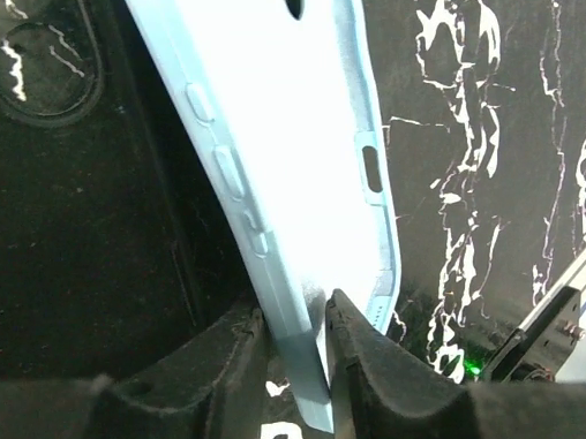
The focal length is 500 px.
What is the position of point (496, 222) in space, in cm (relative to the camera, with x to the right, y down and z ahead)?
(10.5, 0.2, 25.5)

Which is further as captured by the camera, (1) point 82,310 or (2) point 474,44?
(2) point 474,44

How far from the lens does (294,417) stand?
194 mm

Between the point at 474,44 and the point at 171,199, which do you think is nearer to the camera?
the point at 171,199

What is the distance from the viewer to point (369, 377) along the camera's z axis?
8.0cm

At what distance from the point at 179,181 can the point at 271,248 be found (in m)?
0.033

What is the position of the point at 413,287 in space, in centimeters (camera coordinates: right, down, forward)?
(5.4, 3.1, 22.2)

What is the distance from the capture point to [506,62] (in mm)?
219

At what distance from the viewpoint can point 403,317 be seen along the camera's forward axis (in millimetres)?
224

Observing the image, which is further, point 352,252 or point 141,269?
point 352,252

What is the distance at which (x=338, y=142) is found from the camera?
0.529ft

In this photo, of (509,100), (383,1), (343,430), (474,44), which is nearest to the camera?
(343,430)

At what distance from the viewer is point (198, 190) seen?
13.6cm

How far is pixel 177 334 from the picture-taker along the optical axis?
14.5 cm

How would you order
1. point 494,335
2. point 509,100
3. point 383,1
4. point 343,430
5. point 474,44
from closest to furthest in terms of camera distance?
point 343,430 < point 383,1 < point 474,44 < point 509,100 < point 494,335

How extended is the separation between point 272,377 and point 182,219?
0.247 ft

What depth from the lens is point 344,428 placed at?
0.104m

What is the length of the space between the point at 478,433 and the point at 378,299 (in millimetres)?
161

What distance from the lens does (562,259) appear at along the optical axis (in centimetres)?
33.1

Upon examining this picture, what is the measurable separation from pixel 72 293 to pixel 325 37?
9.9 cm

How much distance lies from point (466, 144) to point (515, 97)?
1.58 inches

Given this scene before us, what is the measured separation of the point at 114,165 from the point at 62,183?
0.012 metres

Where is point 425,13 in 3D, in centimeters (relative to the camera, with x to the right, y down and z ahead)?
(4.6, -7.2, 17.6)
